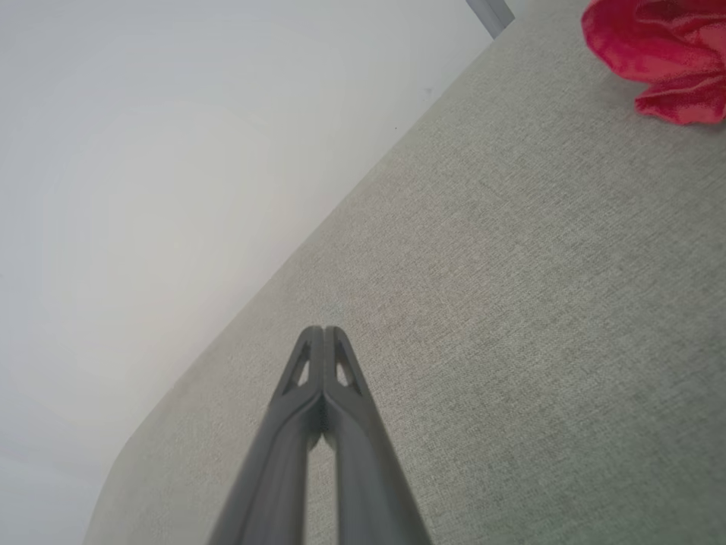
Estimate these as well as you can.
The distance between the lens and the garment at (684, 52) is 16.0 centimetres.
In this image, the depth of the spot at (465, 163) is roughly 27.0 centimetres.
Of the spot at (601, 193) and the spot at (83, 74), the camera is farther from the spot at (83, 74).
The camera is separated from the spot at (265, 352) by 34.5 centimetres.
